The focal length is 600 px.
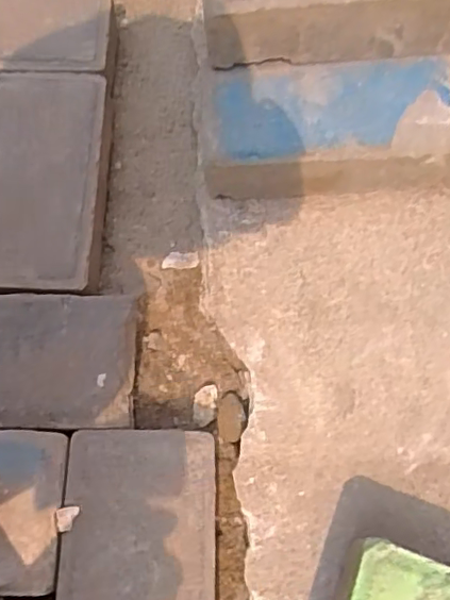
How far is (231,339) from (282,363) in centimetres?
4.4

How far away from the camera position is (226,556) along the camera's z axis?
0.460 metres

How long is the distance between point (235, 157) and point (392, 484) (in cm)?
26.3

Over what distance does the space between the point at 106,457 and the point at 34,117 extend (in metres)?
0.300

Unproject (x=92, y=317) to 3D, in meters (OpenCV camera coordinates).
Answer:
(-0.103, 0.013, 0.463)

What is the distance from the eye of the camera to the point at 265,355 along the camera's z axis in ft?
1.538

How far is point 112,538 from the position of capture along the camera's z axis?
1.340 feet

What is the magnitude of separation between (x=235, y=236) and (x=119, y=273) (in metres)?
0.111

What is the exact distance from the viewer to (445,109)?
18.44 inches

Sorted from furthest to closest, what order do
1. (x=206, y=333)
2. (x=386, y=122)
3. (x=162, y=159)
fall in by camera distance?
1. (x=162, y=159)
2. (x=206, y=333)
3. (x=386, y=122)

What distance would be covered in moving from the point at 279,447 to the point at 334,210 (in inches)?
7.89

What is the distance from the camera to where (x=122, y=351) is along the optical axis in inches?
18.10

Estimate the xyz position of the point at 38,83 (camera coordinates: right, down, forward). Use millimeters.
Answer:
(-171, -199, 539)

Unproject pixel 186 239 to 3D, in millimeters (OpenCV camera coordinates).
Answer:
(-35, -55, 547)

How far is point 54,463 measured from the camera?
16.62 inches

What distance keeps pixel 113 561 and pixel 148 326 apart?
189 mm

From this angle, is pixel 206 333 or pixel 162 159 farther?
pixel 162 159

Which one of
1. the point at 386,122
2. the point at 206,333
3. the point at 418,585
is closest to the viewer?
the point at 418,585

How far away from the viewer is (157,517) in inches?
16.37

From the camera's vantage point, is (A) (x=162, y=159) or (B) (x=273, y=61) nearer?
(B) (x=273, y=61)

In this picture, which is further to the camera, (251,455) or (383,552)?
(251,455)

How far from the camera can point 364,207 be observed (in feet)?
1.676

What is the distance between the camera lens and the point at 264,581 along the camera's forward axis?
417mm
